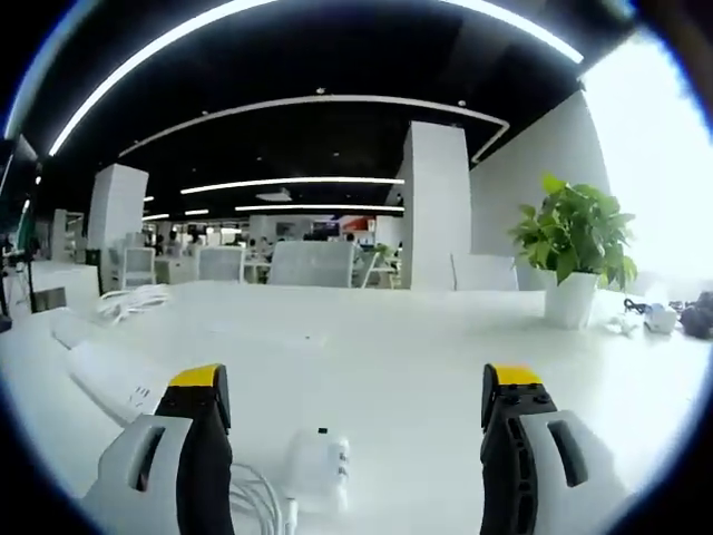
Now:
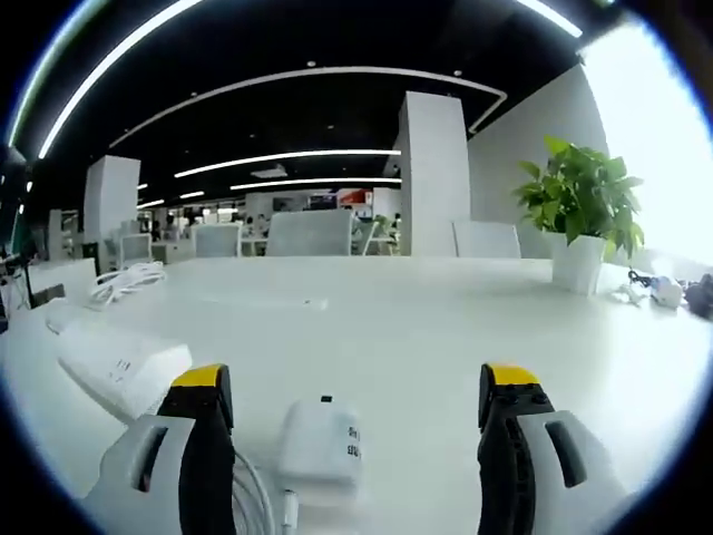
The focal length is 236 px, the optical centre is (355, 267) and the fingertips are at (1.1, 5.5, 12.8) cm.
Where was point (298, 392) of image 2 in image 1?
[297, 422]
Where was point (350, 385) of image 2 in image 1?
[346, 418]
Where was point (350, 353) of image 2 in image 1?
[346, 390]
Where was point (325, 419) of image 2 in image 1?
[321, 447]
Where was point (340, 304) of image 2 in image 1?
[339, 341]
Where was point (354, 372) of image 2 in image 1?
[349, 407]
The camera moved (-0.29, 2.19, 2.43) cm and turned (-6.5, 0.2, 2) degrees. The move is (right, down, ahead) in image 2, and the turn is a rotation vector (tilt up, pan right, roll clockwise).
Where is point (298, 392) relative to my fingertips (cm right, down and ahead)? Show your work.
Same point in image 1: (297, 422)
Lens distortion: too large to triangulate
Depth ≈ 16.8 cm
Right of the camera ≈ -4.7 cm
Down from the camera ≈ 10.1 cm
From the fingertips = (right, down, depth) - fingertips = (-4.7, 10.1, 16.8) - (1.1, 5.5, 12.8) = (-5.8, 4.6, 4.0) cm
Between the fingers? no
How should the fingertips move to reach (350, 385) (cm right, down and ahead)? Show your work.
Same point in image 1: (346, 418)
Lens distortion: too large to triangulate
Depth ≈ 18.1 cm
Right of the camera ≈ -0.4 cm
Down from the camera ≈ 9.9 cm
From the fingertips = (right, down, depth) - fingertips = (-0.4, 9.9, 18.1) - (1.1, 5.5, 12.8) = (-1.5, 4.4, 5.3) cm
Between the fingers? no
